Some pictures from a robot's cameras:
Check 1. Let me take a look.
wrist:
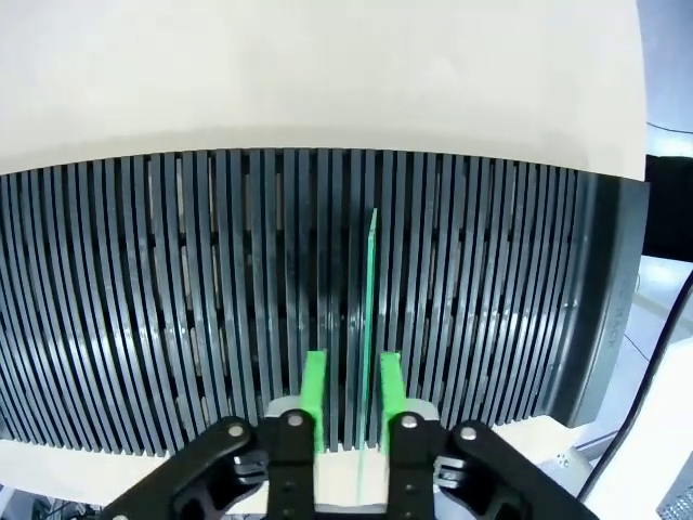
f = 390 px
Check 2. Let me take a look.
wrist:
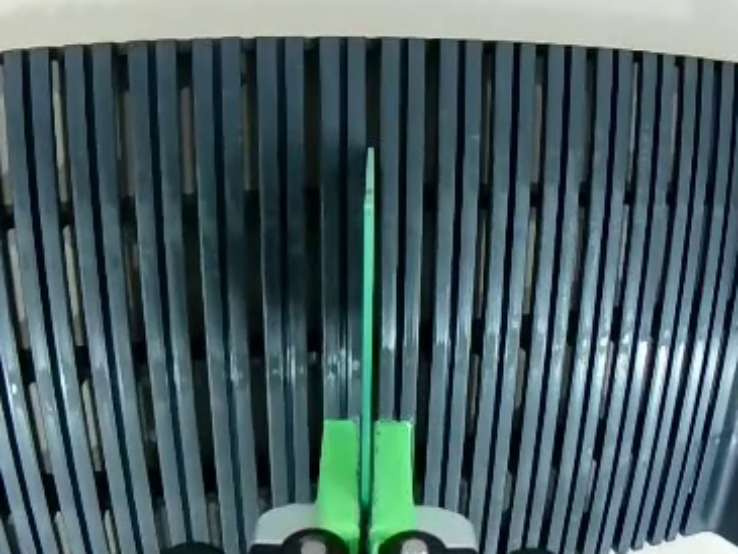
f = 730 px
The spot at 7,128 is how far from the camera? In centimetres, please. roughly 16.0 centimeters
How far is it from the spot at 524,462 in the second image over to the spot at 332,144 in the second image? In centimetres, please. roughly 11.8 centimeters
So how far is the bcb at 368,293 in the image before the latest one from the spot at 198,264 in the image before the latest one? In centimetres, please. roughly 8.6 centimeters
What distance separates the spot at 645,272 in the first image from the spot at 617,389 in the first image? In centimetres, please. roughly 57.7 centimeters
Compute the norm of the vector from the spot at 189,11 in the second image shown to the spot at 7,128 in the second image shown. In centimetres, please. roughly 5.9 centimeters
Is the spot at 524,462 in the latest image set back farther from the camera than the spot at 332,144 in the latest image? yep
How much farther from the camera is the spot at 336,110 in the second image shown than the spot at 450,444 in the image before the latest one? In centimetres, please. 8.5 centimeters
